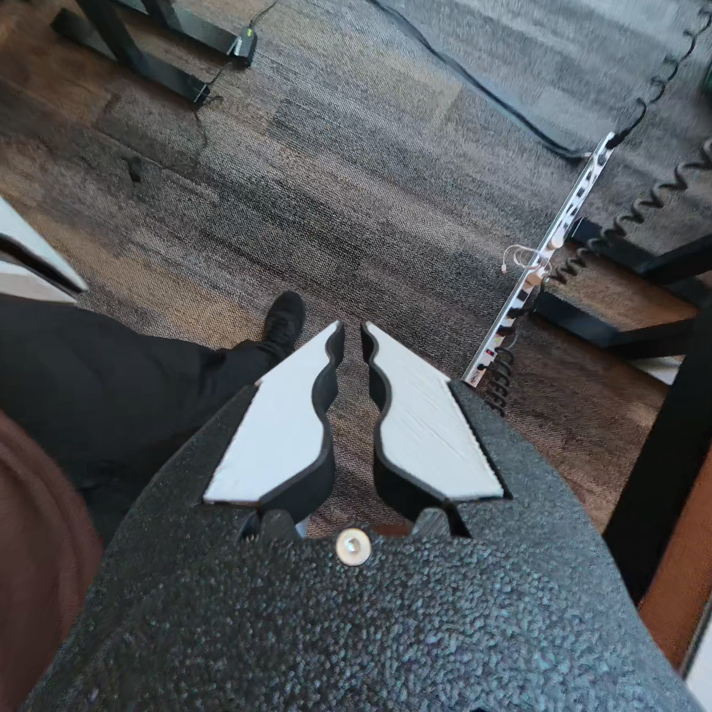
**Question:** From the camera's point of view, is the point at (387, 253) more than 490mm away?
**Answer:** Yes.

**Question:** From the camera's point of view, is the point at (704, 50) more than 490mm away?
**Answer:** Yes.

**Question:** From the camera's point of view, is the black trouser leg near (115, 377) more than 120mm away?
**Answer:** Yes.

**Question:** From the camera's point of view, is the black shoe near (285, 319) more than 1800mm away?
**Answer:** No.

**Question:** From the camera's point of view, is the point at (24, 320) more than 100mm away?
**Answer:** Yes.

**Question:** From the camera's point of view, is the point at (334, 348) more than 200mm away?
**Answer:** No.

